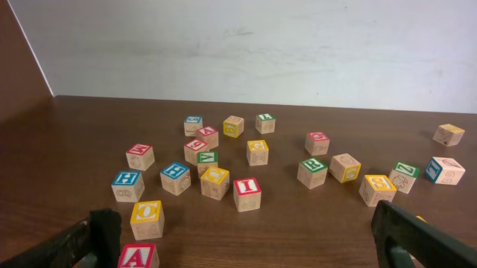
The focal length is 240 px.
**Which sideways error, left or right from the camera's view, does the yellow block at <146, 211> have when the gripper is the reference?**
left

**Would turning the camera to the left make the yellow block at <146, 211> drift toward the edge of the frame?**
no

